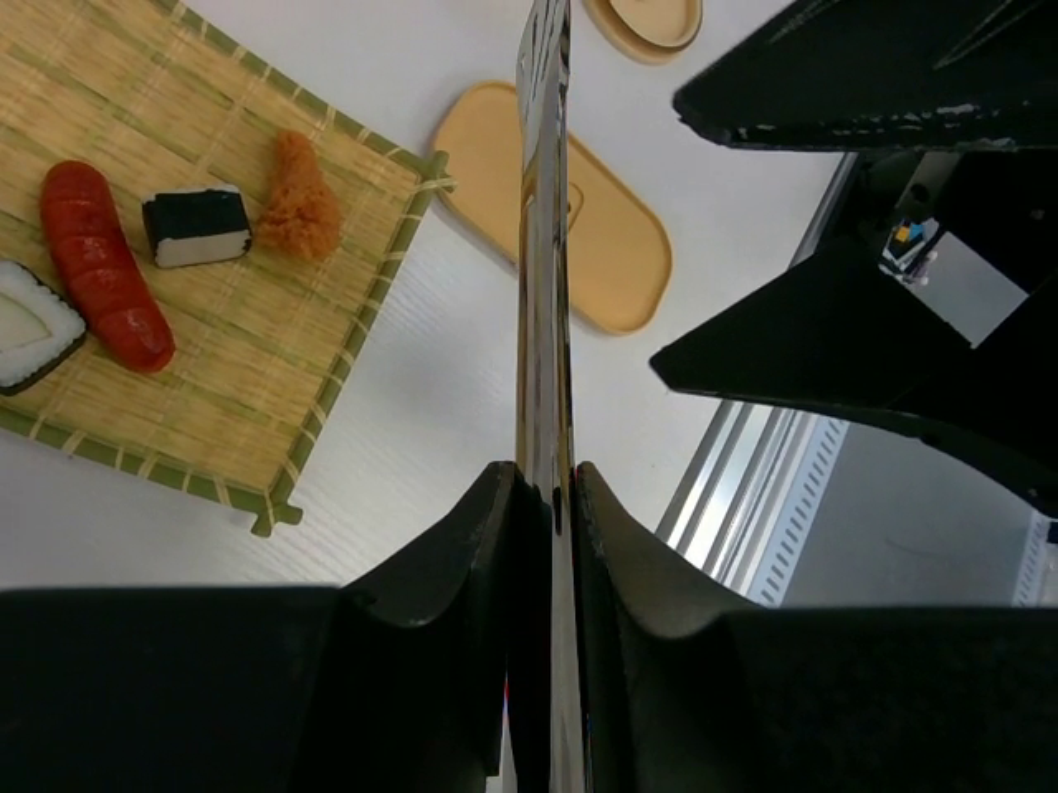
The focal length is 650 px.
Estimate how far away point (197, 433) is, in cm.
29.8
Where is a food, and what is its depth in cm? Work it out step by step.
Pixel: (93, 260)
Edges: (55, 165), (145, 373)
Apparent size = sqrt((145 - 55)^2 + (373 - 165)^2) = 227 px
Actual size: about 9.3 cm
Distance from the camera = focal length * actual size / apparent size = 650 * 9.3 / 227 = 26.6 cm
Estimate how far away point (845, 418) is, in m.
0.189
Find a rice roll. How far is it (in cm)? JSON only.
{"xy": [200, 223], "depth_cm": 27.4}
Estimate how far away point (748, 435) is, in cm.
50.8
